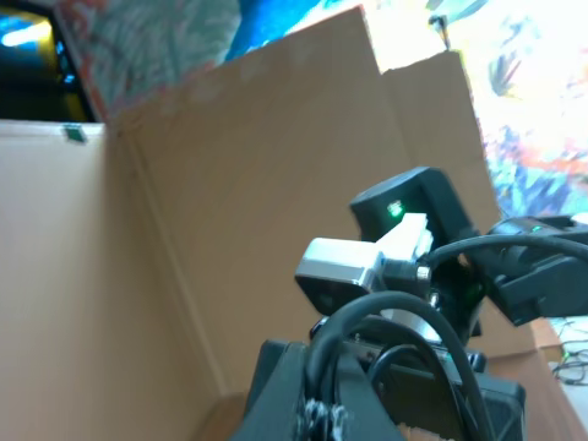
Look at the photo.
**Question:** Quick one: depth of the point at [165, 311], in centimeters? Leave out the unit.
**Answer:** 102.0

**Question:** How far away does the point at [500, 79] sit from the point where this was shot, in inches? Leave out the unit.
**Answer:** 87.5

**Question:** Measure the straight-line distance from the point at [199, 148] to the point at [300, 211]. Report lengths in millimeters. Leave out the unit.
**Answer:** 295

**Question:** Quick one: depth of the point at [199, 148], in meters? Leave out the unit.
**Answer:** 0.981

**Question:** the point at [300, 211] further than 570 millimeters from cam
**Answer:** yes

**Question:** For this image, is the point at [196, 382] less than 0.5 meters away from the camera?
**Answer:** no

